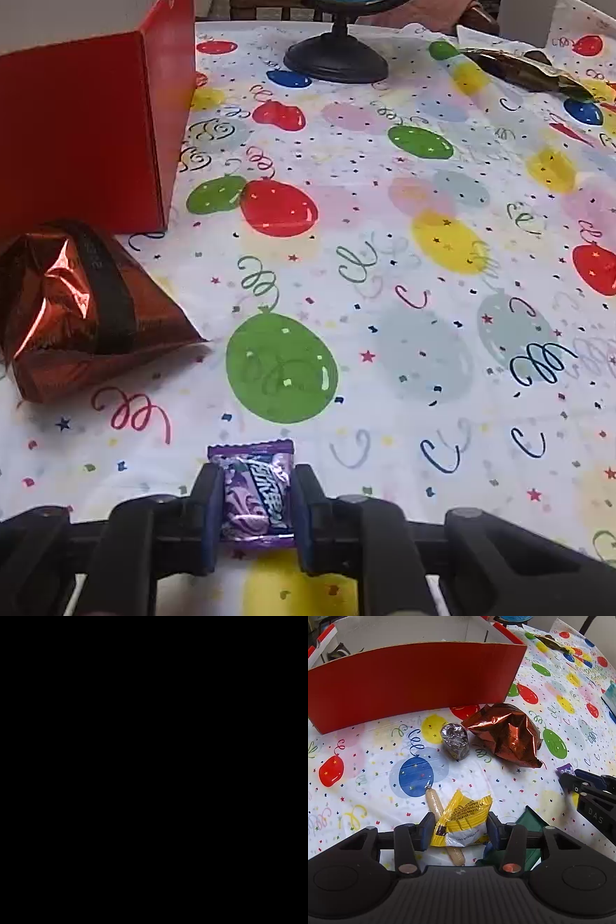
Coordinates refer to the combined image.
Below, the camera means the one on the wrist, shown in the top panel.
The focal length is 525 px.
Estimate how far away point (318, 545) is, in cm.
9.2
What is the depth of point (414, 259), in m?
0.250
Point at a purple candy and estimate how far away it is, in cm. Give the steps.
Position in the image: (255, 489)
Opposite edges: (249, 443), (255, 549)
Apparent size = √((255 − 249)² + (549 − 443)²) = 106 px
True size ≈ 3.1 cm
Depth = focal length × true size ÷ apparent size = 525 × 3.1 ÷ 106 = 15.4 cm
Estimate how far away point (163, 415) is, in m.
0.189
